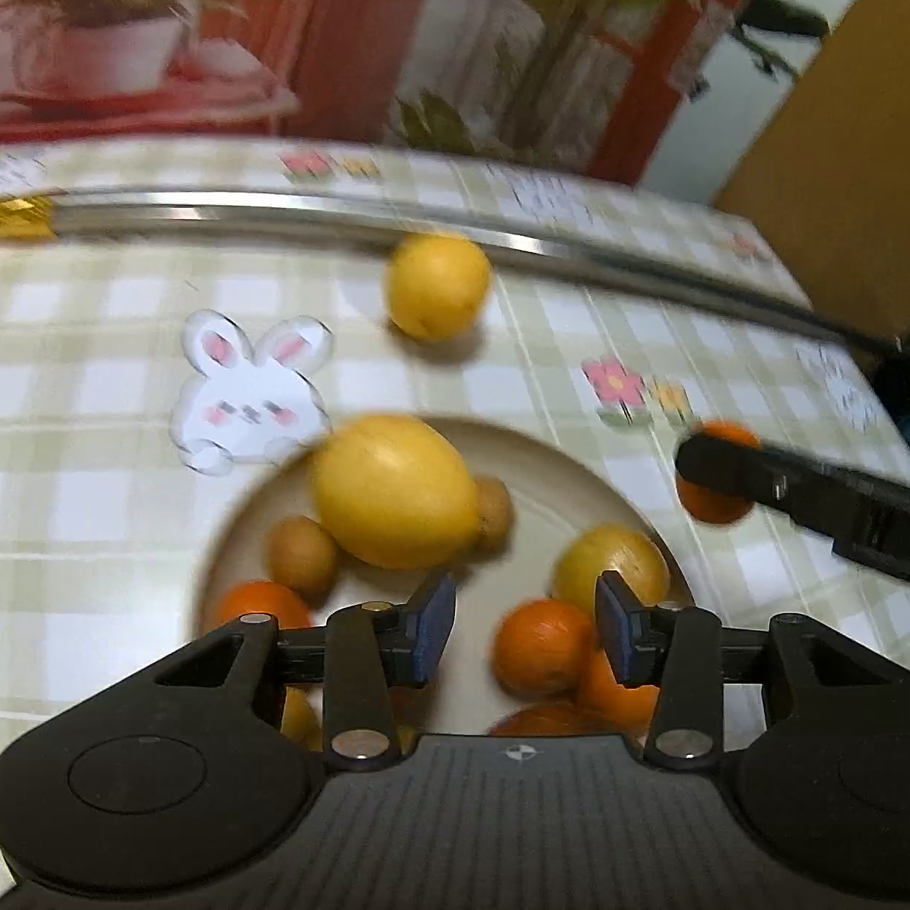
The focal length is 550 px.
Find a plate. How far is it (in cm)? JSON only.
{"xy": [559, 497], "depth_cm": 24.4}
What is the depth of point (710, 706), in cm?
6.8
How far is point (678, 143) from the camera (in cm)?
93.7
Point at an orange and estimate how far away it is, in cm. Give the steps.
Location: (542, 646)
Edge pixels: (498, 629), (582, 667)
Apparent size = √((582 - 498)² + (667 - 629)²) = 92 px
Real size ≈ 3.1 cm
Depth = focal length × real size / apparent size = 550 × 3.1 / 92 = 18.5 cm
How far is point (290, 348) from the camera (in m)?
0.250
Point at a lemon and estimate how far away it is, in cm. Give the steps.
Location: (436, 278)
Edge pixels: (385, 287), (488, 287)
Apparent size = 488 - 385 = 103 px
Real size ≈ 5.1 cm
Depth = focal length × real size / apparent size = 550 × 5.1 / 103 = 27.2 cm
